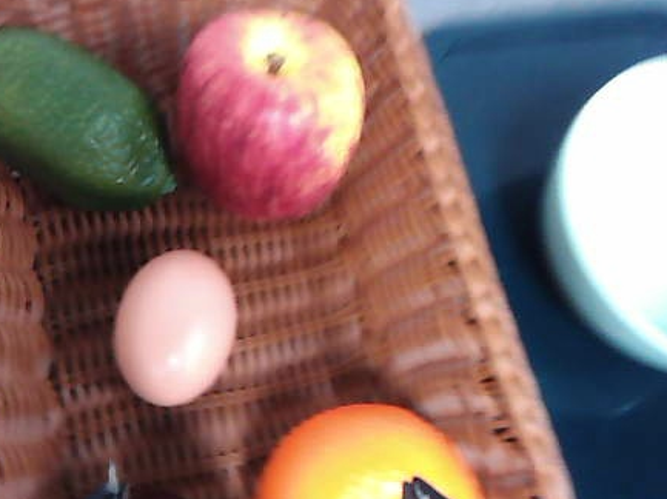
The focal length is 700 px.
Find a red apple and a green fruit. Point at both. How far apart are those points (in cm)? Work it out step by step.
Red apple: pixel (270, 103), depth ≈ 23.8 cm
Green fruit: pixel (43, 102), depth ≈ 24.4 cm
Difference in the image plane ≈ 7.9 cm
Depth difference = 24.4 - 23.8 = 0.6 cm
Straight-line distance = √(difference in the image plane² + depth difference²) = √(7.9² + 0.6²) = 7.9 cm
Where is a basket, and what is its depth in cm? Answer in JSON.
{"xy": [372, 299], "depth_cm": 29.6}
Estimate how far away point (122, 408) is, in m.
0.28
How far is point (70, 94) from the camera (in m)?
0.25
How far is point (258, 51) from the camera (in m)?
0.25
